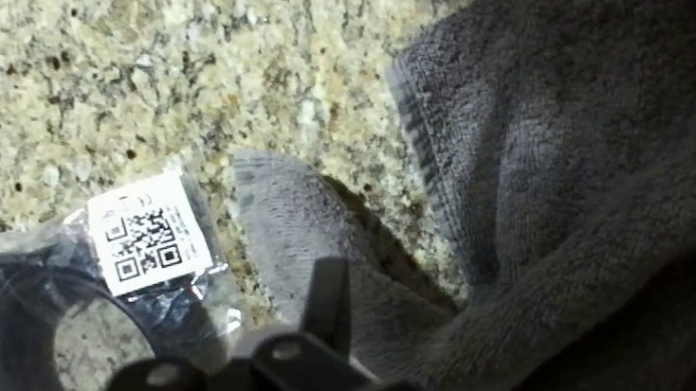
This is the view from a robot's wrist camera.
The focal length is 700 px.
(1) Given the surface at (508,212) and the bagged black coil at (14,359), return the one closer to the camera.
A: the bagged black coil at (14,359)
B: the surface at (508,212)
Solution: B
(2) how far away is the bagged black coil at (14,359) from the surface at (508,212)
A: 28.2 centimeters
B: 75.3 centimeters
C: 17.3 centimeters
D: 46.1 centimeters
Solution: A
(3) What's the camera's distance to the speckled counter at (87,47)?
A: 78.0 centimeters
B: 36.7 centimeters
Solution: B
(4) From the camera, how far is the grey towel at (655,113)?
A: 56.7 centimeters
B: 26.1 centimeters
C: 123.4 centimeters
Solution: B
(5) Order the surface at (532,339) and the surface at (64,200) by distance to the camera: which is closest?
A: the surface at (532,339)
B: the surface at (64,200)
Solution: A
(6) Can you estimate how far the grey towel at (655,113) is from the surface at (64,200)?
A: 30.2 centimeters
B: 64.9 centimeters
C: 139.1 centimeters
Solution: A
